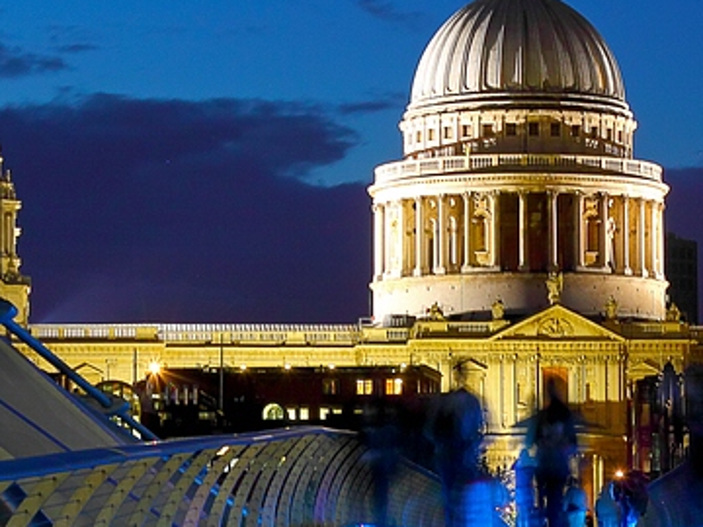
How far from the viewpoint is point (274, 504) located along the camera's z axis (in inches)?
829

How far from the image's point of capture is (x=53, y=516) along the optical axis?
11019mm

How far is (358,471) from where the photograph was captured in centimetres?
3053

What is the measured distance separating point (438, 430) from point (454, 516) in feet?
5.28

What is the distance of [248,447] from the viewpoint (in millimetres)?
18259

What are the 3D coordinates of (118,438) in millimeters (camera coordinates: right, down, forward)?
(-1935, 1456, 19755)

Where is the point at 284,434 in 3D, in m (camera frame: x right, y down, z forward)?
(-0.57, 1.45, 20.09)

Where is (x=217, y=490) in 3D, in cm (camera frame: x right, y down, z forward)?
(-95, 162, 1681)

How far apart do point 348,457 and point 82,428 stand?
9218 millimetres

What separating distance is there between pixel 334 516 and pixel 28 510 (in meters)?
16.4

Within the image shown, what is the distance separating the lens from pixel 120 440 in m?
19.8

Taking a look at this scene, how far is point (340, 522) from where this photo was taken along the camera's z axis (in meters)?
26.8

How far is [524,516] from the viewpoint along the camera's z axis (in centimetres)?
2810

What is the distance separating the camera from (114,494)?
39.9 feet

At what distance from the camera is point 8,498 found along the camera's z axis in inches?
484

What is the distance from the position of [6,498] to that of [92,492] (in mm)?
588
